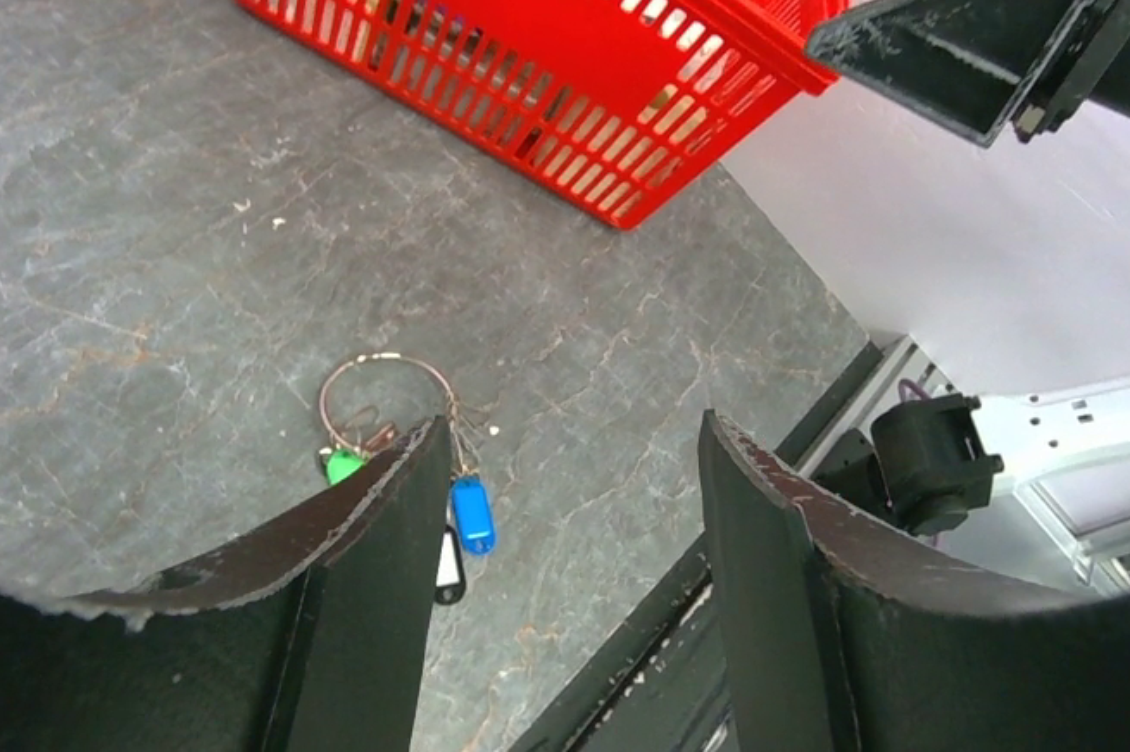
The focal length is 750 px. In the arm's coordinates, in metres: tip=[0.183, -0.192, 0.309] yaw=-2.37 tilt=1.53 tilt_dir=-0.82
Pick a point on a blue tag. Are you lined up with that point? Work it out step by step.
Blue tag: pixel (468, 494)
Going straight down, the gripper lands at: (284, 704)
Gap right in the image ≈ 0.082 m
Gap up in the image ≈ 0.128 m
Image right, in the arm's axes = (cos(yaw), sin(yaw)) = (cos(-2.37), sin(-2.37)) = (-0.717, -0.697)
Image up, in the arm's axes = (-sin(yaw), cos(yaw)) = (0.697, -0.717)
Move = gap right × image right + gap up × image up = 0.082 × (-0.717, -0.697) + 0.128 × (0.697, -0.717) = (0.030, -0.149) m
Target = tip + move = (0.183, -0.192) + (0.030, -0.149) = (0.213, -0.341) m
Distance to move = √(0.030² + (-0.149)²) = 0.152 m
Lined up (within 0.02 m)? 0.152 ≥ 0.02, so no
